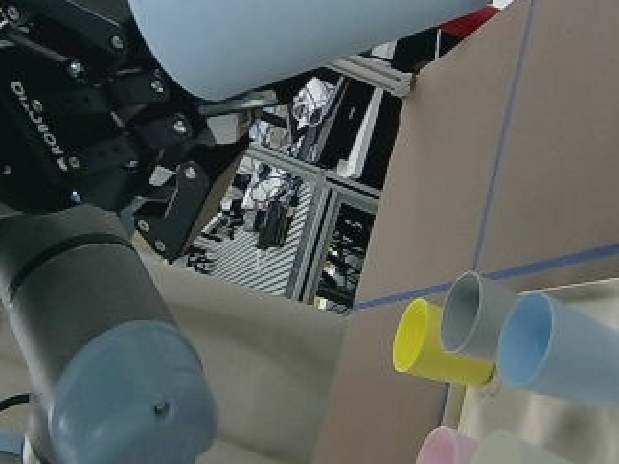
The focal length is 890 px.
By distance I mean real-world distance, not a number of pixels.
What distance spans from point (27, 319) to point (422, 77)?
1.064 metres

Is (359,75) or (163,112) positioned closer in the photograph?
(163,112)

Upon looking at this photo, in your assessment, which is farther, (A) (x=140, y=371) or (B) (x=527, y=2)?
(B) (x=527, y=2)

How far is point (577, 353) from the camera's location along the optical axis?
2.188 ft

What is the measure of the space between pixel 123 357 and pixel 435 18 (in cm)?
27.7

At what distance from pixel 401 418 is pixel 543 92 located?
41.6cm

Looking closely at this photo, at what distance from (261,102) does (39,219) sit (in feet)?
0.876

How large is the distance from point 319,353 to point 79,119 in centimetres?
167.3

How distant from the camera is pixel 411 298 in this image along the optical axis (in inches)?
46.88

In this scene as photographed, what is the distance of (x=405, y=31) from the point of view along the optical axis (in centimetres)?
25.7

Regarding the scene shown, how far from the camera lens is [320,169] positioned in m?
2.085

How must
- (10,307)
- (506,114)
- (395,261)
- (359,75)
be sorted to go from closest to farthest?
(10,307) → (506,114) → (395,261) → (359,75)

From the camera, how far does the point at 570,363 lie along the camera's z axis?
66.5 centimetres

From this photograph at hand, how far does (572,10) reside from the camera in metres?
1.014

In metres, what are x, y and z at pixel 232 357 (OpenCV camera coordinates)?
(-0.166, 0.268, 1.933)

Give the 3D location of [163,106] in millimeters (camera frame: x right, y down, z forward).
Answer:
(-53, -45, 315)

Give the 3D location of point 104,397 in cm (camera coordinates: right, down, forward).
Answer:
(-10.3, 8.3, 44.8)

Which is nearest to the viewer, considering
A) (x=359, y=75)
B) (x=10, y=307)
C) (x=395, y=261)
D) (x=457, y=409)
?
(x=10, y=307)

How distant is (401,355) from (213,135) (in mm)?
644

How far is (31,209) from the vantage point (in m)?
0.357

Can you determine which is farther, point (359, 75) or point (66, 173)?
point (359, 75)

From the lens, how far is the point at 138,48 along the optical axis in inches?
12.02

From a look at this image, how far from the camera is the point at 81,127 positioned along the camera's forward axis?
1.093 feet
